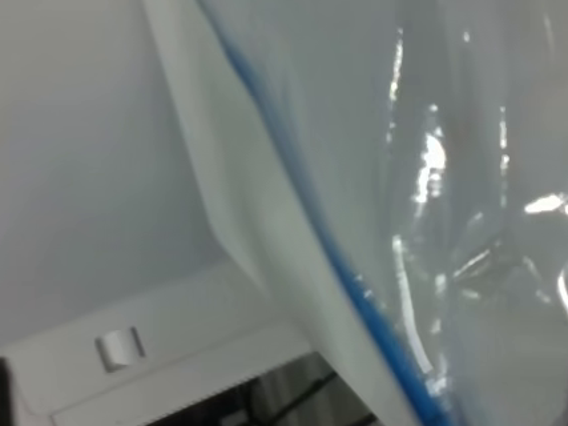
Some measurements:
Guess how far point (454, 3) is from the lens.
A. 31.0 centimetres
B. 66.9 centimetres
A
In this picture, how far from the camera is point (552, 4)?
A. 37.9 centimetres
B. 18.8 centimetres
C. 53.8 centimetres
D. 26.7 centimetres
D
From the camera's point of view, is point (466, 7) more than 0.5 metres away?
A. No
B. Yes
A
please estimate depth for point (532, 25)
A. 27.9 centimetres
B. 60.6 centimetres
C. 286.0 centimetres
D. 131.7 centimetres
A
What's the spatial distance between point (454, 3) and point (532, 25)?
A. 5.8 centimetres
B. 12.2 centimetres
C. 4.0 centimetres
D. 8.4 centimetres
C
